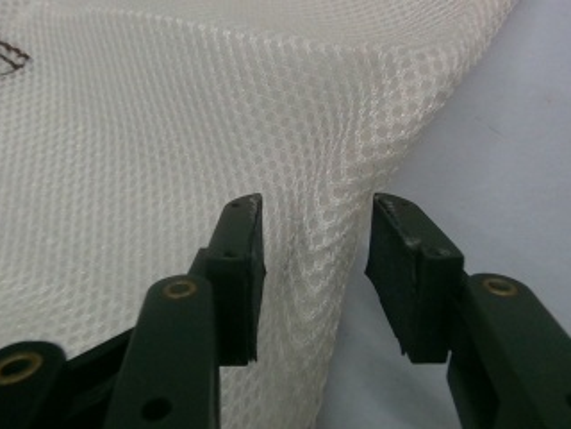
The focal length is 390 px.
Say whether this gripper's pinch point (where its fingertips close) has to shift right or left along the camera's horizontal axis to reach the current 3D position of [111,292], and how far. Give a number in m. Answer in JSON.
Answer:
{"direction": "left", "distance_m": 0.059}

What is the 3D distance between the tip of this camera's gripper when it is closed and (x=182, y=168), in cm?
5.2

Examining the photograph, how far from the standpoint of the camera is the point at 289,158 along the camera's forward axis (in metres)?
0.116

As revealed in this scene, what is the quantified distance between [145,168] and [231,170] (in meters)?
0.031

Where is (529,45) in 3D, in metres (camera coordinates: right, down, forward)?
(0.095, -0.066, 0.148)

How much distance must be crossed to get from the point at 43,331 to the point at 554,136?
0.554 ft

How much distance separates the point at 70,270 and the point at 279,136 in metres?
0.073

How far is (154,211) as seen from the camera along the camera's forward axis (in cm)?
12.0

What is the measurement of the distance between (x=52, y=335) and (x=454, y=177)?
12.8 centimetres

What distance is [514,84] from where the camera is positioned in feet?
0.465

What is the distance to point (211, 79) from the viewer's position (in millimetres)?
140

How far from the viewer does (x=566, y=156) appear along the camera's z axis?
0.419ft

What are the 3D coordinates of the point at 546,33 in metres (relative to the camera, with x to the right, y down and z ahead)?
(0.104, -0.072, 0.150)

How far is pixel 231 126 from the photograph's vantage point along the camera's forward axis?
12.9 cm

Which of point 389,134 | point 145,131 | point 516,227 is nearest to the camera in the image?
point 389,134

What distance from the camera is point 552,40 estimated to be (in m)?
0.148

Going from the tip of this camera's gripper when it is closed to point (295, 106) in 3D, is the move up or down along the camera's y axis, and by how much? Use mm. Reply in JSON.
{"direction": "up", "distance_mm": 41}

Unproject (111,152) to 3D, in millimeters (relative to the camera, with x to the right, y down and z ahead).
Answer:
(-62, -22, 139)

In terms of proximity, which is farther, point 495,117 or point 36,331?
point 495,117

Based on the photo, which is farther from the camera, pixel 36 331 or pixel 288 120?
pixel 288 120

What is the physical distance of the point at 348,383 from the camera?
109 mm

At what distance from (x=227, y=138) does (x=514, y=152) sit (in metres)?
0.098

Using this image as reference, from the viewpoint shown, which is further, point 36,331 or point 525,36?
point 525,36

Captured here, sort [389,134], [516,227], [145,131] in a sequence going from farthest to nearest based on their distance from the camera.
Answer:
[145,131], [516,227], [389,134]

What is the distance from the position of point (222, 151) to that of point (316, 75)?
0.039 metres

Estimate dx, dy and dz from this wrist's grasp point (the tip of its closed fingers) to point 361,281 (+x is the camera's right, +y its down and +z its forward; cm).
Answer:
(1.0, 1.3, 0.0)

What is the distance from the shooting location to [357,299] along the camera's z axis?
0.384 ft
